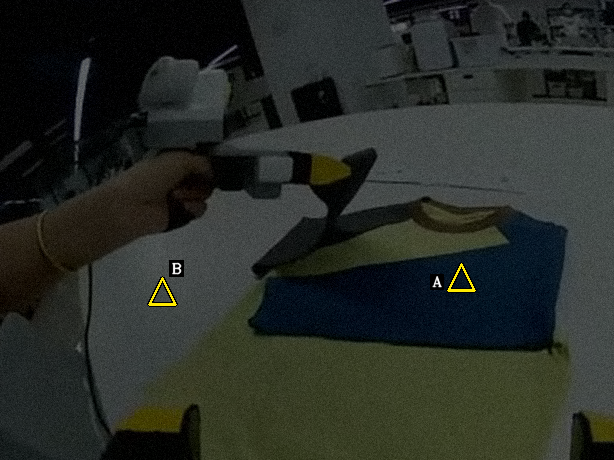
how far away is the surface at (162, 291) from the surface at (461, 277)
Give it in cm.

47.6 centimetres.

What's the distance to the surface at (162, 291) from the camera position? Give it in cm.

53.9 centimetres.

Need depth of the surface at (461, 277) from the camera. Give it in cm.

29.6 centimetres.

